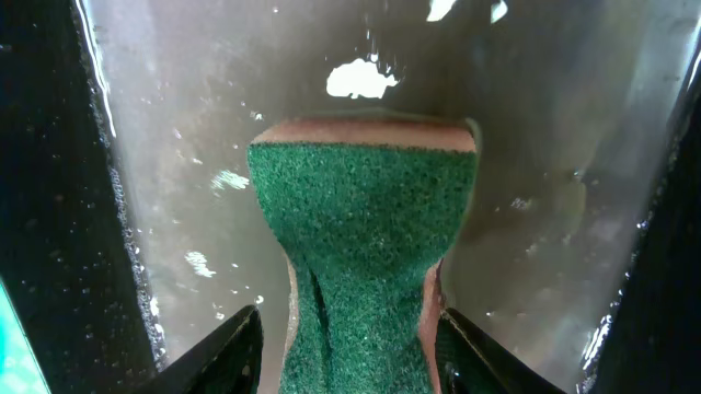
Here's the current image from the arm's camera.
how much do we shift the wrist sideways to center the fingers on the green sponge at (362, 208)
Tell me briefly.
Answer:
0.4 cm right, approximately.
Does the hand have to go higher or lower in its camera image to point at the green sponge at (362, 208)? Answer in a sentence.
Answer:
I'd say up.
